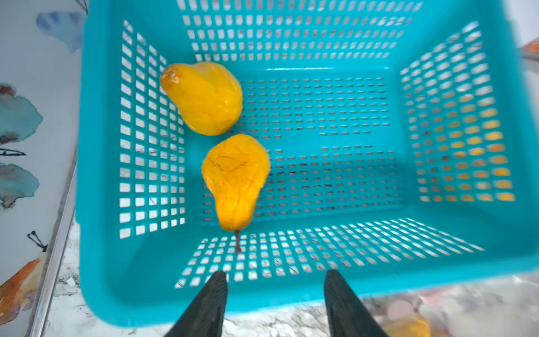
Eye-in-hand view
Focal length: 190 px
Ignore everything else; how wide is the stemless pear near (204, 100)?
about 6.7 centimeters

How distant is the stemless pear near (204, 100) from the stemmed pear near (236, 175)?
about 7.3 centimeters

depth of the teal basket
about 12.2 centimeters

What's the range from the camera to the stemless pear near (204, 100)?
about 17.7 centimeters

